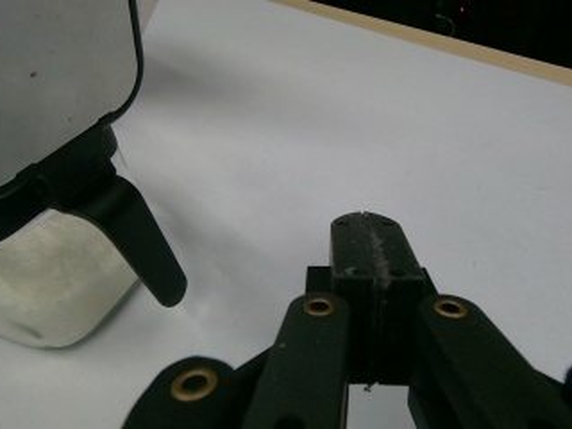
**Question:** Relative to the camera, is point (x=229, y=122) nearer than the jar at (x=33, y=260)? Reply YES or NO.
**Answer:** NO.

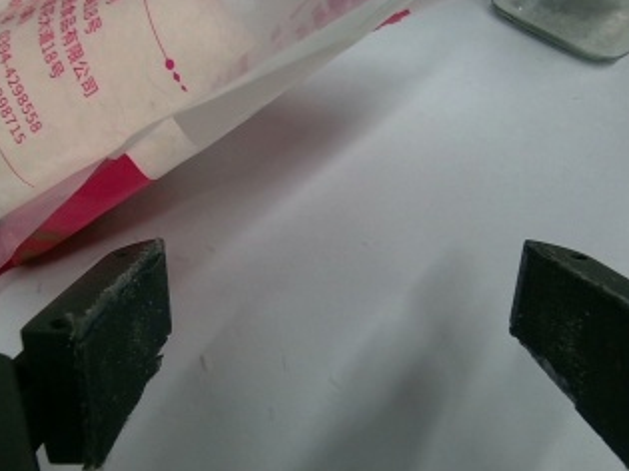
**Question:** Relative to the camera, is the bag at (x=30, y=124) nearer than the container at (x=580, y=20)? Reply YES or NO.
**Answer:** YES.

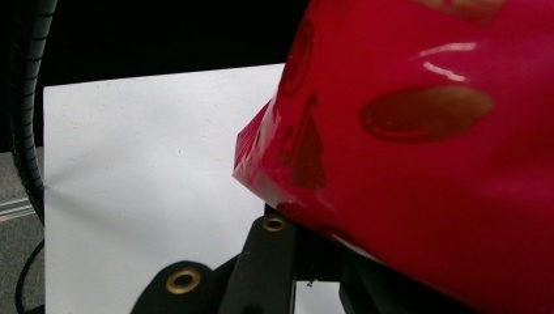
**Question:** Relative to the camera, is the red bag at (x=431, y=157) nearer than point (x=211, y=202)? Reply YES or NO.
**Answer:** YES.

